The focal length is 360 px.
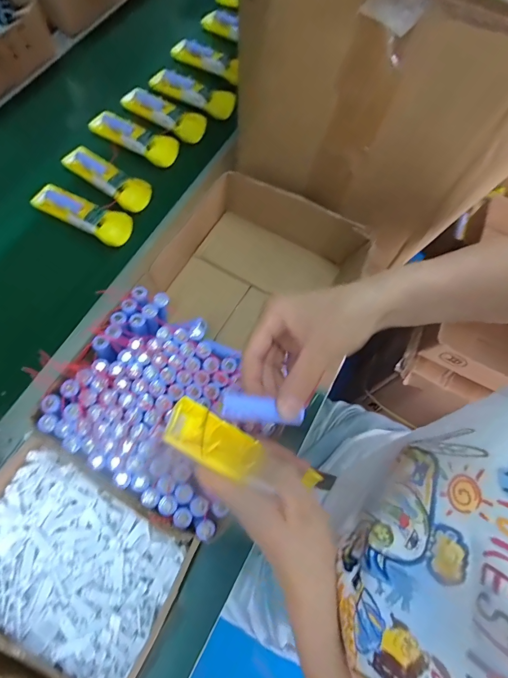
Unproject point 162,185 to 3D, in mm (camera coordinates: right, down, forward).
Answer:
(-184, -298, 717)

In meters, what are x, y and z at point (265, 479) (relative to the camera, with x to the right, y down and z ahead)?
(0.009, 0.115, 0.282)

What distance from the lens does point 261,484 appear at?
0.28 meters

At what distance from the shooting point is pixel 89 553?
0.34 m

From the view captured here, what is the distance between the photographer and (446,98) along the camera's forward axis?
40.1 centimetres

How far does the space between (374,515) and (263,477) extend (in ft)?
0.31

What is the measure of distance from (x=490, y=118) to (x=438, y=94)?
57 millimetres

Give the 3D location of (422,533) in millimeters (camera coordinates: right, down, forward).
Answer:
(118, 139, 252)

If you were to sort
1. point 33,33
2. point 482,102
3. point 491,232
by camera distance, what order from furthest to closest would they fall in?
1. point 491,232
2. point 33,33
3. point 482,102

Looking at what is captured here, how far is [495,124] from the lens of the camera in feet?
1.31

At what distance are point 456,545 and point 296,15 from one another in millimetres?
472

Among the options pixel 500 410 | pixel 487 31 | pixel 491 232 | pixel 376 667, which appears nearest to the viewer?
pixel 376 667

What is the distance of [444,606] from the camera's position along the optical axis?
221 millimetres

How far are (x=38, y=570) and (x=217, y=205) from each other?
0.49 meters

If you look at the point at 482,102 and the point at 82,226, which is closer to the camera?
the point at 482,102

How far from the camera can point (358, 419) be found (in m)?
0.59

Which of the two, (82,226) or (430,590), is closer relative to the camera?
(430,590)

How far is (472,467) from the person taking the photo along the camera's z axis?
24.5cm

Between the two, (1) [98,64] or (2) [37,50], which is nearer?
(2) [37,50]

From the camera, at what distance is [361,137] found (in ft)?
1.38

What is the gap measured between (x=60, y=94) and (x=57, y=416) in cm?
73.5

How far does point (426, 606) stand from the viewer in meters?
0.23
